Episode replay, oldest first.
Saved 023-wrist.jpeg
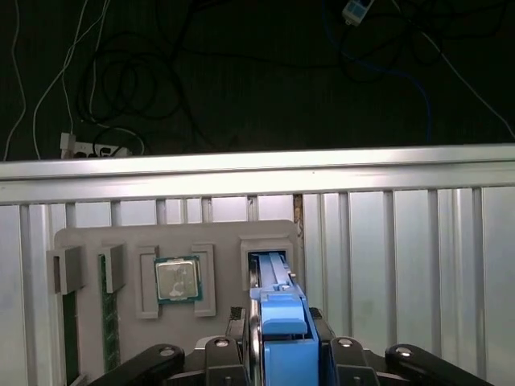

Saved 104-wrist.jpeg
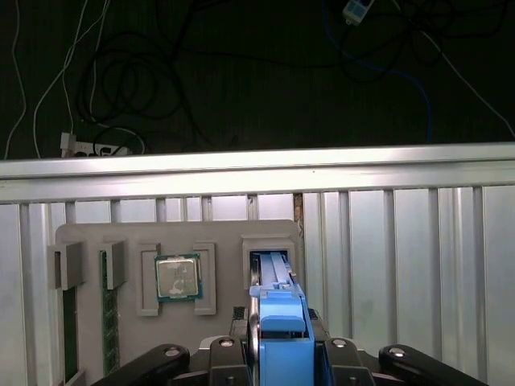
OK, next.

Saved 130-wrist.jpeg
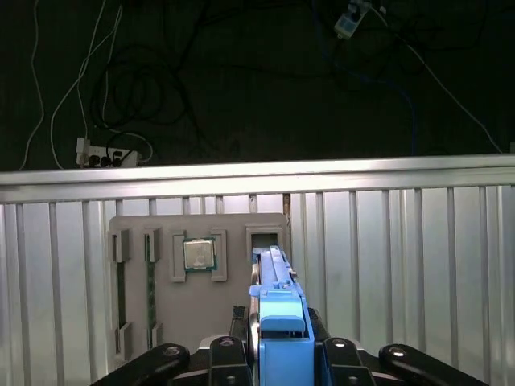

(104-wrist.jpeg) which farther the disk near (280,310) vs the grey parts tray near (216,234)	the grey parts tray
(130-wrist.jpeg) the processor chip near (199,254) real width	3.7 centimeters
